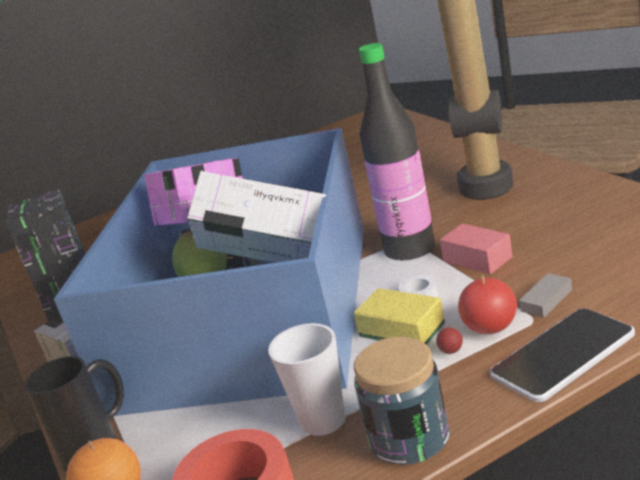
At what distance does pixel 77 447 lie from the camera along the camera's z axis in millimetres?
905

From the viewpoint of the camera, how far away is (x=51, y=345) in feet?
3.439

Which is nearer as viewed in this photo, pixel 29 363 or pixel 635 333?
pixel 635 333

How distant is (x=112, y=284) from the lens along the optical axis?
3.491 feet

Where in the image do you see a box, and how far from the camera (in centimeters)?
[253,218], 100.2 centimeters

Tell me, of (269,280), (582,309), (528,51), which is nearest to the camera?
(269,280)

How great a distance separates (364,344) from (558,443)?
99.3 cm

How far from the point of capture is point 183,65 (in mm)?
1599

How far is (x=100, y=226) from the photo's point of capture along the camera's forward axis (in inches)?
61.36

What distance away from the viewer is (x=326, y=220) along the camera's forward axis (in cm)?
98.2

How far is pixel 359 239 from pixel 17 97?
27.21 inches

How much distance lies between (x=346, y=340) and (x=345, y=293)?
6.9 centimetres

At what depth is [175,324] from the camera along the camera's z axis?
3.048 feet

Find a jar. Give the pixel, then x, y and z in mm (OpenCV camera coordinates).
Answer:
(401, 400), at (76, 151, 779)

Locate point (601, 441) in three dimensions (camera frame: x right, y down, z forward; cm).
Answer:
(61.3, 43.9, 180.9)

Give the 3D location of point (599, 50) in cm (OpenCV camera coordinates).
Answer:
(130.9, -88.7, 388.9)

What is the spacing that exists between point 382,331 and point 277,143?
0.372 metres

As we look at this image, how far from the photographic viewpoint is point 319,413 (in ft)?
2.850

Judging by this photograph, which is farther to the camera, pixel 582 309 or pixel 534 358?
pixel 582 309
